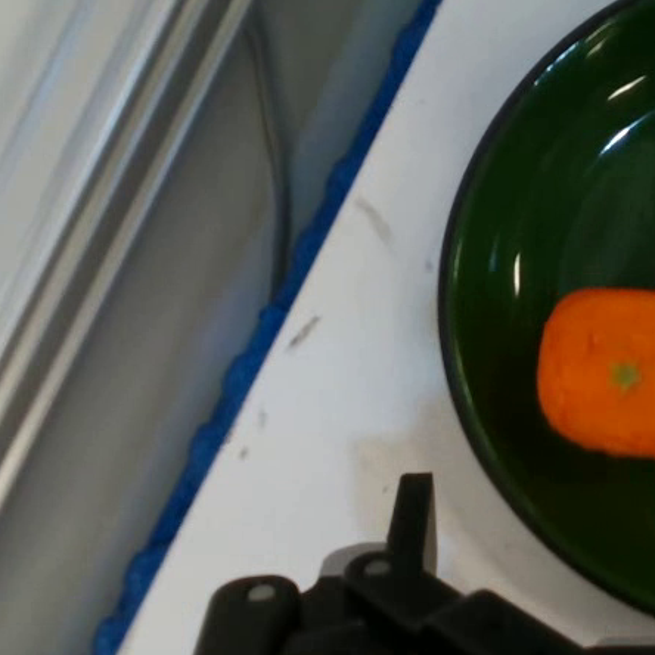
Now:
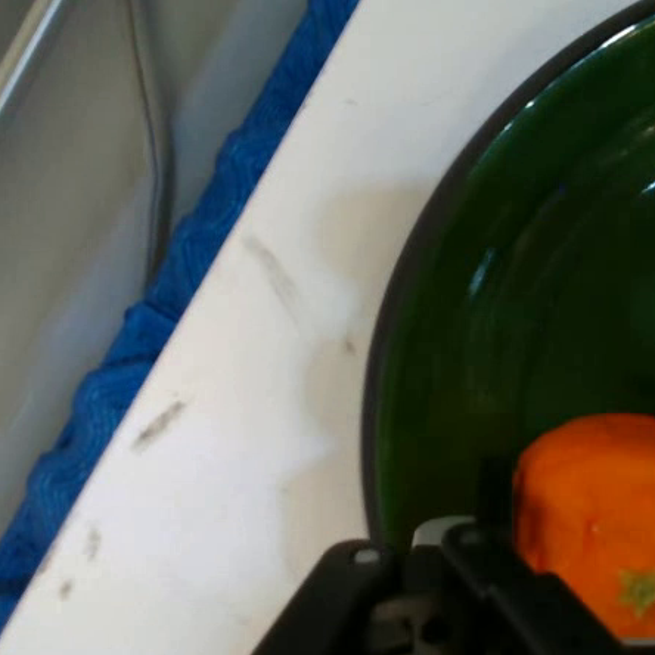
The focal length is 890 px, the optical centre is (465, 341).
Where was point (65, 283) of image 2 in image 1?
[213, 299]
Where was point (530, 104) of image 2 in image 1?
[536, 82]
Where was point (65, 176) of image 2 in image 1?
[212, 209]
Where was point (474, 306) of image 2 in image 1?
[509, 223]
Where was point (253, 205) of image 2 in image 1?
[358, 178]
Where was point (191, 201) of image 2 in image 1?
[306, 231]
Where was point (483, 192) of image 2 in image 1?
[508, 143]
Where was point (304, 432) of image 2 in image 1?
[401, 328]
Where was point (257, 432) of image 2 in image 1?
[370, 332]
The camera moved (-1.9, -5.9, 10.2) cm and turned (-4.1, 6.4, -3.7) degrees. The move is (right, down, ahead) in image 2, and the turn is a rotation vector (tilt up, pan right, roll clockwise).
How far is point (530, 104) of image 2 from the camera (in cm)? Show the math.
Same point in image 1: (536, 82)
Lens distortion: small
Without the rotation = (536, 82) rotated by (4.1, -6.4, 3.7) degrees = (456, 14)
Parallax in y = 14 − 104 = -90 px
Pixels from centre = 14 − 341 = -327 px
Depth = (focal length × move down − pixels from centre × move ahead) ÷ parallax = (890 × (-5.9) − (-327) × 10.2) ÷ (-90) = (-5251 − (-3335.4)) ÷ (-90) = -1915.6 ÷ (-90) = 21.3 cm
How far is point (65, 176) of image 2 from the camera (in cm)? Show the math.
Same point in image 1: (212, 209)
Lens distortion: small
Without the rotation = (212, 209) rotated by (4.1, -6.4, 3.7) degrees = (108, 116)
Parallax in y = 116 − 176 = -60 px
Pixels from centre = 116 − 341 = -225 px
Depth = (focal length × move down − pixels from centre × move ahead) ÷ parallax = (890 × (-5.9) − (-225) × 10.2) ÷ (-60) = (-5251 − (-2295)) ÷ (-60) = -2956 ÷ (-60) = 49.3 cm
